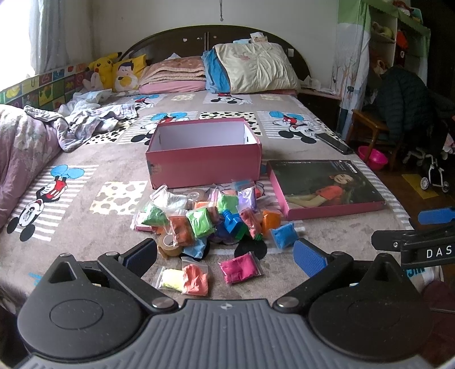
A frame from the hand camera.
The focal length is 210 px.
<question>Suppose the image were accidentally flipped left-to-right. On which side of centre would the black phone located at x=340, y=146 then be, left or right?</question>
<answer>left</answer>
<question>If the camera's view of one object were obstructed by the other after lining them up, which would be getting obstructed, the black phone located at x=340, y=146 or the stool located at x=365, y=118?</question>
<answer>the stool</answer>
